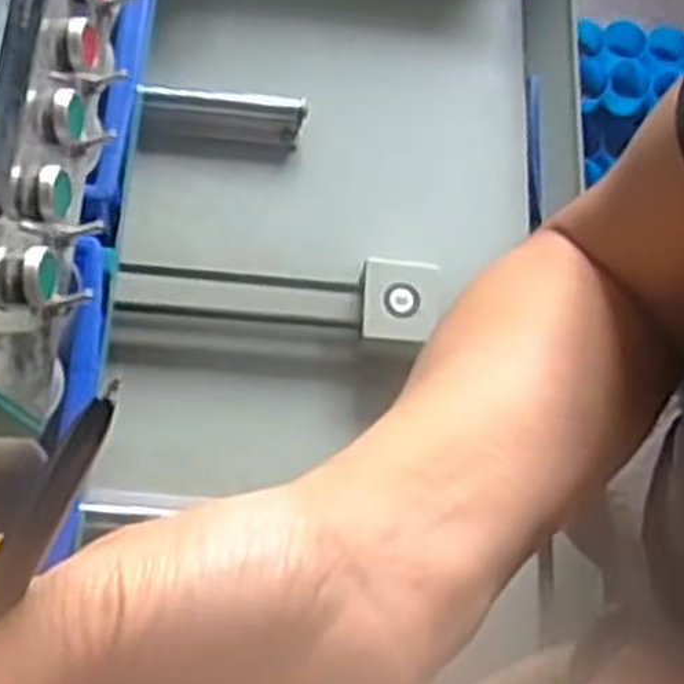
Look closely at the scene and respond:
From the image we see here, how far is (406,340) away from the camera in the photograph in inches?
33.15

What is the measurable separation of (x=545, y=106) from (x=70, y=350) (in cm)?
49.0

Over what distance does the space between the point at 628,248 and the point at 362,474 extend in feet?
0.48

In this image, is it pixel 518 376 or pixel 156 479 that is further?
pixel 156 479

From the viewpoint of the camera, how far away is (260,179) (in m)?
0.91

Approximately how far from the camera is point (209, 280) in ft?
2.80

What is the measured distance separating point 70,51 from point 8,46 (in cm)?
7.6

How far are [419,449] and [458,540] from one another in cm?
3.6

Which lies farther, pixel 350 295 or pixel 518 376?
pixel 350 295

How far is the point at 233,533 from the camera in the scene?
22.3 centimetres

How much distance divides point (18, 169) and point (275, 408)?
0.38 metres

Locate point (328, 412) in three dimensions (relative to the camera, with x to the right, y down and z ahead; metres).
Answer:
(-0.011, 0.054, 0.871)

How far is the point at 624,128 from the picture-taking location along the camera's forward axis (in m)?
1.44

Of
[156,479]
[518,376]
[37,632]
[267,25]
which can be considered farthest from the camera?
[267,25]

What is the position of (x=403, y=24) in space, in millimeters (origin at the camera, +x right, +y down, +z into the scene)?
(59, -302, 986)

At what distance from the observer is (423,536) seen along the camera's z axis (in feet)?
0.81

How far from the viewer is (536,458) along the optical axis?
0.30 m

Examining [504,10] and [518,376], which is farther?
[504,10]

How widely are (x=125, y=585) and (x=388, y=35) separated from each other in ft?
2.73

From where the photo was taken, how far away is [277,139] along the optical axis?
2.992 ft

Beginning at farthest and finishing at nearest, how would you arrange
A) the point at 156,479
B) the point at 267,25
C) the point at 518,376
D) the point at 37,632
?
the point at 267,25
the point at 156,479
the point at 518,376
the point at 37,632

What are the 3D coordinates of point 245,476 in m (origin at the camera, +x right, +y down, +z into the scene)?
(-0.074, 0.101, 0.835)

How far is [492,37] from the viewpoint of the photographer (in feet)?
3.23
